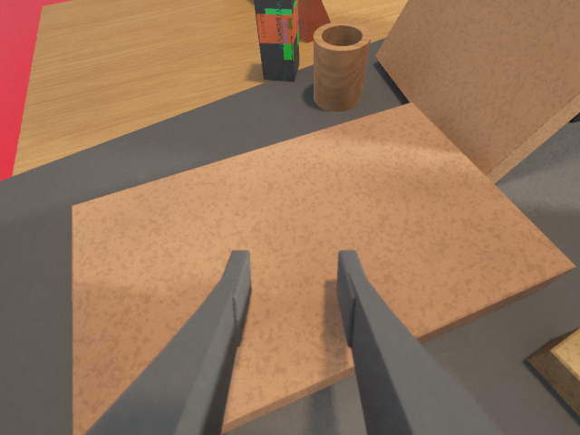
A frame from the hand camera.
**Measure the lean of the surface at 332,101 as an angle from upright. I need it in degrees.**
1 degree

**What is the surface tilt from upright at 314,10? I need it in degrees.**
0 degrees

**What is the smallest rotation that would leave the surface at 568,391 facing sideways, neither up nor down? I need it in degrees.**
0 degrees

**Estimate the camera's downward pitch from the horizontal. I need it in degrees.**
55 degrees

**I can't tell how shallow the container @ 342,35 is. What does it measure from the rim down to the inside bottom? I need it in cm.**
4cm

